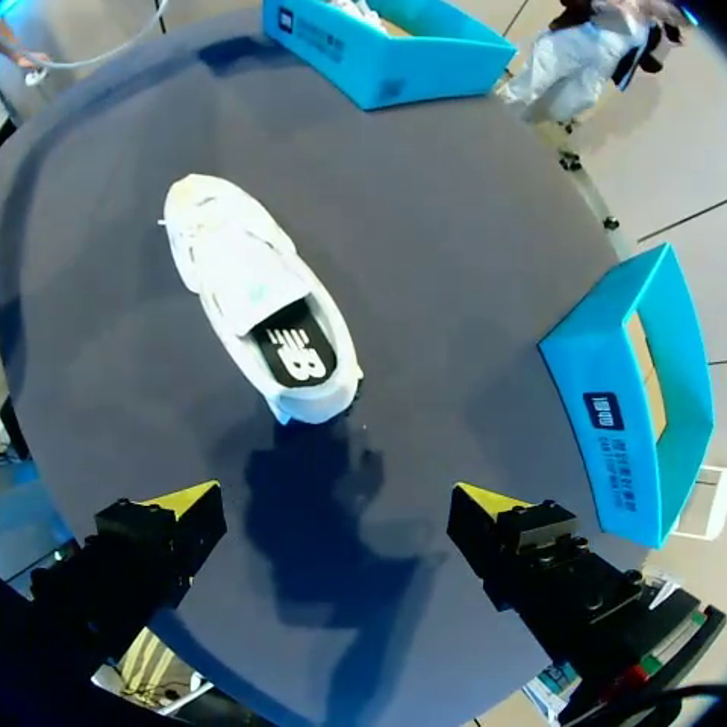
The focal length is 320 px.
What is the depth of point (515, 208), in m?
0.37
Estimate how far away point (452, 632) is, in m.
0.32
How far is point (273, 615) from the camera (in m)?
0.29
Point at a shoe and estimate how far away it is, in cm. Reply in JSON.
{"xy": [265, 294], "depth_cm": 22.1}
